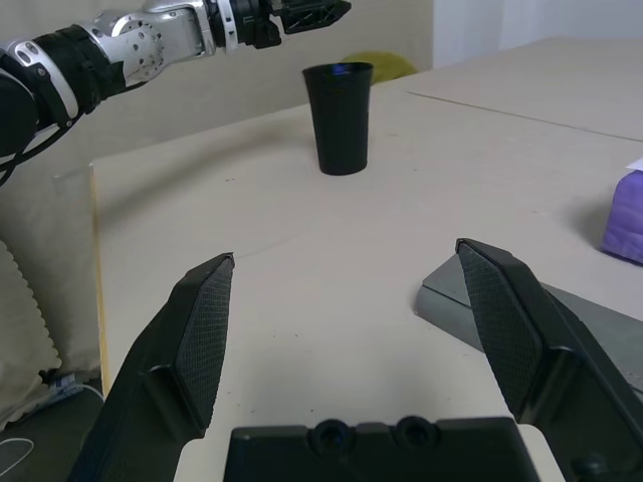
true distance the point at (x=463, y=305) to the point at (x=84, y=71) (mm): 363
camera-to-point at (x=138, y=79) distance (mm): 385
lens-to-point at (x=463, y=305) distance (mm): 259
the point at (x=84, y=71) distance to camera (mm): 342
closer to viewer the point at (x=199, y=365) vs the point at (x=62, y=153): point at (x=199, y=365)
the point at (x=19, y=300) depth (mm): 984
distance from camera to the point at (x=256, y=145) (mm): 651
